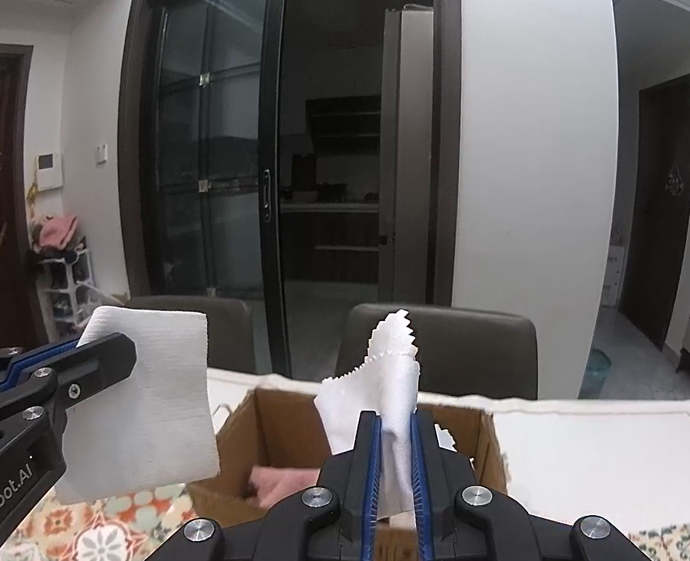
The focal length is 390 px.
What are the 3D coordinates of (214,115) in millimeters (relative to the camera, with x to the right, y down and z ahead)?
(-597, -740, 1560)

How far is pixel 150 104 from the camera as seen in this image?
1.61 meters

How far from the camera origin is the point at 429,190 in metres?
1.45

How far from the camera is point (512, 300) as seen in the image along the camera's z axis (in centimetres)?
134.5

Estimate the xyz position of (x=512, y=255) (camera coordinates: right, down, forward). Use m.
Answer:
(0.597, -0.097, 1.304)

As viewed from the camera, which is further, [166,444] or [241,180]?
[241,180]

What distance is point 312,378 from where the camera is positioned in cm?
209.0

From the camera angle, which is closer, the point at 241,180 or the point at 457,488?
the point at 457,488

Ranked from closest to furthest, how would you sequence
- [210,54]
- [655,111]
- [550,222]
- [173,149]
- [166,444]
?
[166,444]
[550,222]
[210,54]
[173,149]
[655,111]

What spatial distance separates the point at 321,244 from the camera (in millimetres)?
3545

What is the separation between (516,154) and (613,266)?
252.7 cm

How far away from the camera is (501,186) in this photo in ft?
4.11

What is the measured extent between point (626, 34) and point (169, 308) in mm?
3715

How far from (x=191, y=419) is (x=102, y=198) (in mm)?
2012

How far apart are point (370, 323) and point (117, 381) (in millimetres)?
607

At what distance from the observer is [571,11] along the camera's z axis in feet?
3.24

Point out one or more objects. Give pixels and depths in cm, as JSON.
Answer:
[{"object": "cardboard box", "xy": [489, 453], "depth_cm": 28.4}]

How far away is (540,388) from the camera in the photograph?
1397 mm
